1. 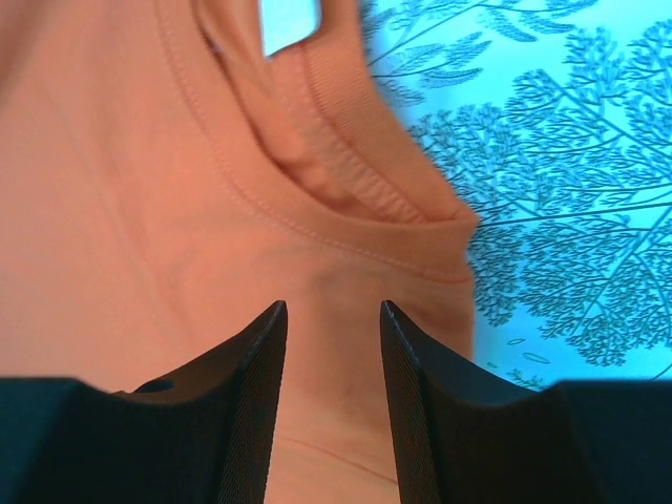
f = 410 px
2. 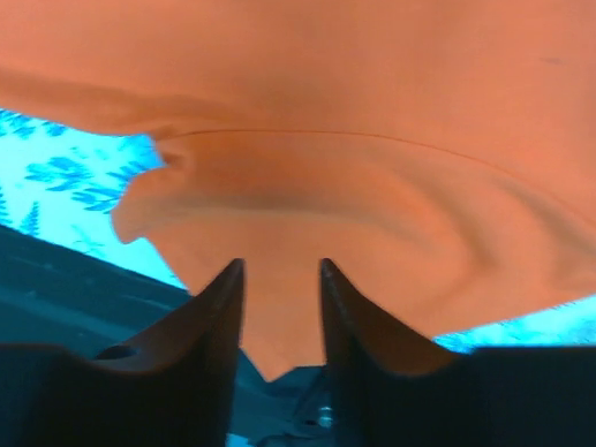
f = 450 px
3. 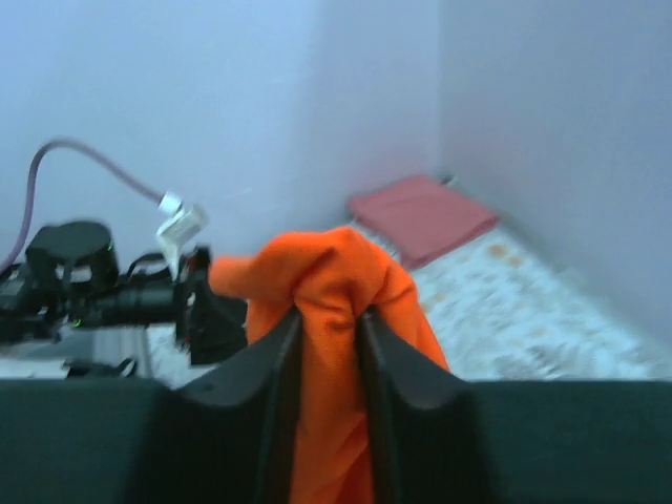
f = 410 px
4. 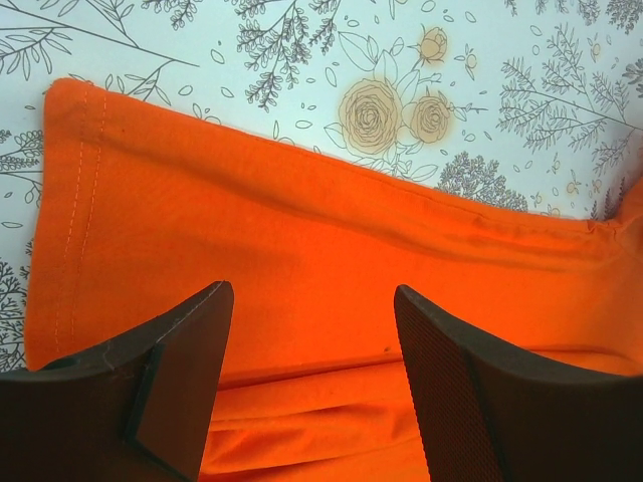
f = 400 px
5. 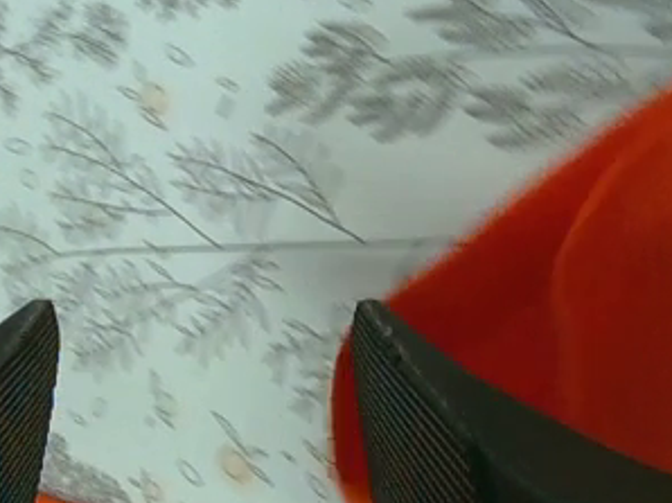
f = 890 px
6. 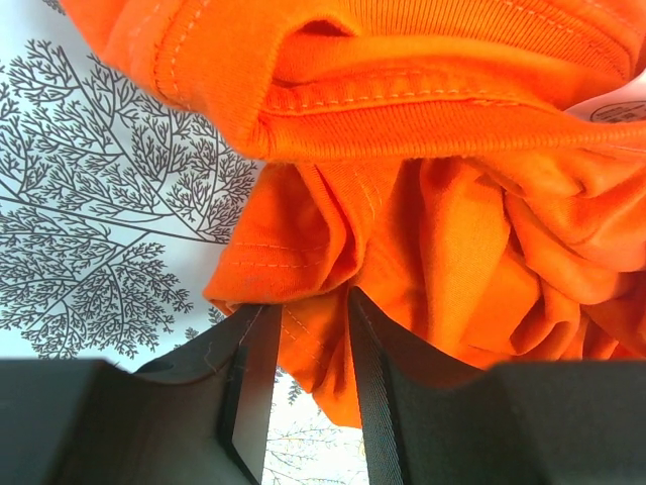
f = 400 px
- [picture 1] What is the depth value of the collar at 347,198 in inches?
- approx. 5.9 in
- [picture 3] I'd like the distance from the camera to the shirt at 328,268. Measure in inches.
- approx. 4.6 in
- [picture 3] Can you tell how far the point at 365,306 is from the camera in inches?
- approx. 4.9 in
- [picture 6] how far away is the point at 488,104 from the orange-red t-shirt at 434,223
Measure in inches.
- approx. 1.5 in
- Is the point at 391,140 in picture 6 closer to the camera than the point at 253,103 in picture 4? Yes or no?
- yes
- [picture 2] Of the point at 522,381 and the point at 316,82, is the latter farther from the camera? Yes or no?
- yes
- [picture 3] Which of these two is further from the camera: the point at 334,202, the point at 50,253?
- the point at 334,202
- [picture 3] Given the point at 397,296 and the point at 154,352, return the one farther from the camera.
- the point at 154,352
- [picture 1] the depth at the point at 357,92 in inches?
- approx. 5.1 in
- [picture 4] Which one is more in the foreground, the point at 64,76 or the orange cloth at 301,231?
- the point at 64,76
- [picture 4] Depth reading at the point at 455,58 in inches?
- approx. 8.9 in
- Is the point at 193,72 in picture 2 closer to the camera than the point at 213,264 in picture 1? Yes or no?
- yes
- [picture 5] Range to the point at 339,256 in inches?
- approx. 7.9 in
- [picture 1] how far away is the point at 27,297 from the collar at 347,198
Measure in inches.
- approx. 9.0 in
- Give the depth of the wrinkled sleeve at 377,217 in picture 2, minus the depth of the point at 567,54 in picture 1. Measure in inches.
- 3.1 in
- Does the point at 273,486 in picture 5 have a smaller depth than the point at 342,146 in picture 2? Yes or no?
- no
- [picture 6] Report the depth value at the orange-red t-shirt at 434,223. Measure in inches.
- approx. 4.7 in
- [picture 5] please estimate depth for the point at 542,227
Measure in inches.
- approx. 6.5 in
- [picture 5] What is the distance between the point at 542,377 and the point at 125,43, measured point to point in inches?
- approx. 5.3 in
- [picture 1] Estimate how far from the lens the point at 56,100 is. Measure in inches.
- approx. 7.2 in
